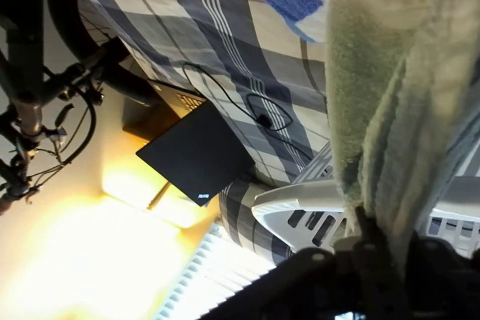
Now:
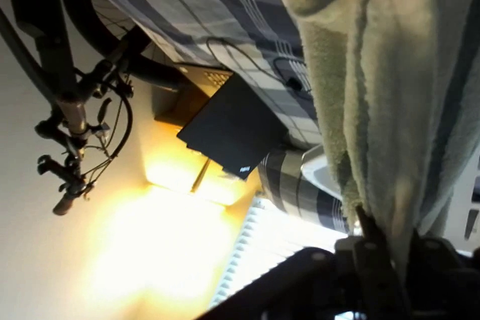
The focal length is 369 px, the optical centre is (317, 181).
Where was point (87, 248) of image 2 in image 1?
[19, 255]
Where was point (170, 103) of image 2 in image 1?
[142, 116]
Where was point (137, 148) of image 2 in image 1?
[97, 156]
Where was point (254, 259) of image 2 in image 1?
[200, 289]
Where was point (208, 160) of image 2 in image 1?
[168, 181]
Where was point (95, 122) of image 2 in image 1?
[52, 126]
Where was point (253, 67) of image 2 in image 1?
[225, 98]
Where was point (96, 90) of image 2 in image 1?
[63, 92]
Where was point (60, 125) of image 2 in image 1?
[13, 122]
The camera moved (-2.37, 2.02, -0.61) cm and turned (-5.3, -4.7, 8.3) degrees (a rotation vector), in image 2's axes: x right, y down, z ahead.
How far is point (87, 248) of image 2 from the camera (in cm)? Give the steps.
Match in image 1: (19, 255)
Lens distortion: small
With the camera's turn undone = (19, 255) rotated by (5.3, 4.7, -8.3) degrees = (81, 254)
Shift in x = 81 − 87 = -6 px, too small to triangulate
Depth ≈ 168.3 cm
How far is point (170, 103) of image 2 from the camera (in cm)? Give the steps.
Match in image 1: (142, 116)
Lens distortion: small
With the camera's turn undone = (142, 116) rotated by (5.3, 4.7, -8.3) degrees = (165, 107)
Shift in x = 165 − 170 = -5 px, too small to triangulate
Depth ≈ 199.2 cm
